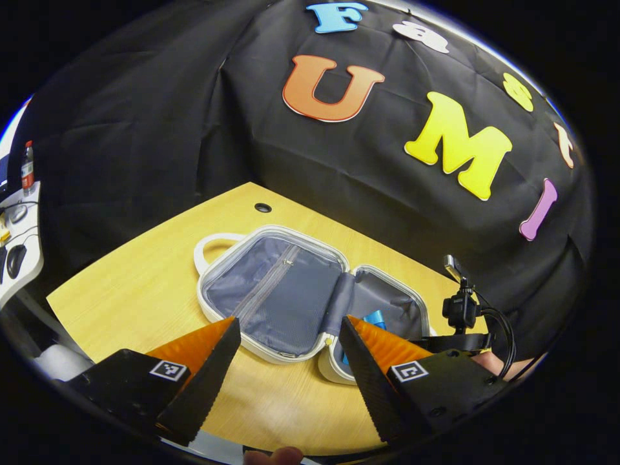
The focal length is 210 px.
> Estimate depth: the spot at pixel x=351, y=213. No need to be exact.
The spot at pixel x=351, y=213 sits about 67 cm away.
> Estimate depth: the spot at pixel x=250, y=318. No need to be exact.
The spot at pixel x=250, y=318 sits about 25 cm away.
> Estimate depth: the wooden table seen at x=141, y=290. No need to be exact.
The wooden table seen at x=141, y=290 sits about 23 cm away.
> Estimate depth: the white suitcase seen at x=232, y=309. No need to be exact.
The white suitcase seen at x=232, y=309 sits about 24 cm away.
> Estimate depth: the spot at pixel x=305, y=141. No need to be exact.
The spot at pixel x=305, y=141 sits about 59 cm away.
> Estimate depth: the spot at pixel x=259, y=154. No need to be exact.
The spot at pixel x=259, y=154 sits about 65 cm away.
